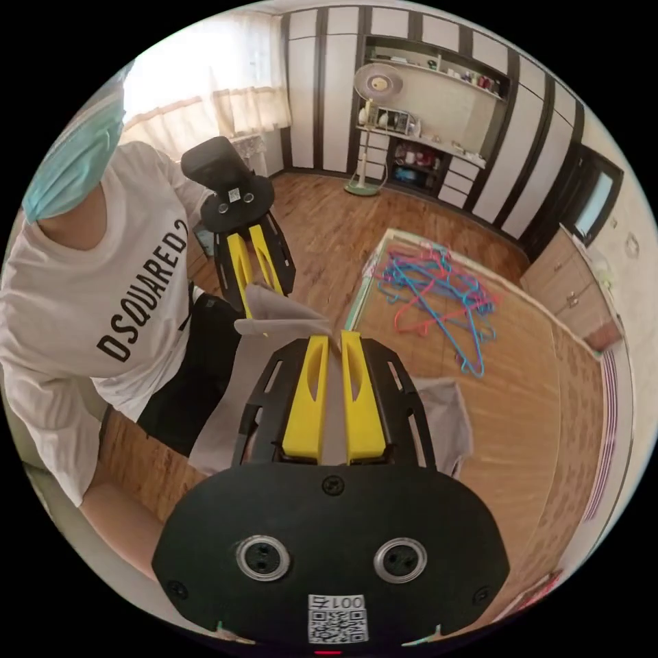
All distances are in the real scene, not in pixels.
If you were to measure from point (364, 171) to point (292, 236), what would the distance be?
4.716 ft

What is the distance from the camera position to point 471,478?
1.196 feet

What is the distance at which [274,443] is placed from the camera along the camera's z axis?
6.0 cm

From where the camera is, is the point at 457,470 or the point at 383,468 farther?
the point at 457,470

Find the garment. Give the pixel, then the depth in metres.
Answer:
(442, 419), 0.431 metres

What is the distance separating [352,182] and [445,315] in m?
2.51

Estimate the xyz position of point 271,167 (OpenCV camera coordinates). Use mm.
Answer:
(-888, -2483, 2117)

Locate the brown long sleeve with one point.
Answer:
(278,312)

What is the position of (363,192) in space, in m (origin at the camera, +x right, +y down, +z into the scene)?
(0.405, -1.795, 2.014)

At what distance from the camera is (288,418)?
69 millimetres

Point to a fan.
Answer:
(374, 82)

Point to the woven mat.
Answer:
(534,383)

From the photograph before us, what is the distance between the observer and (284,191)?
82.28 inches

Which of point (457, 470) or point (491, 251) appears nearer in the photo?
point (457, 470)

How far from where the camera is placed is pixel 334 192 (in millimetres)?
2072

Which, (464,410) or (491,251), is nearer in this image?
(464,410)

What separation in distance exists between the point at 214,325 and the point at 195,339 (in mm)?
62

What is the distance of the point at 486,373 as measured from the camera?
0.50 meters

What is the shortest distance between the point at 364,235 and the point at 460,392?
62.33 inches

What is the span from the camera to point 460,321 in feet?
1.88

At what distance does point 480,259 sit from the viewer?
61.74 inches
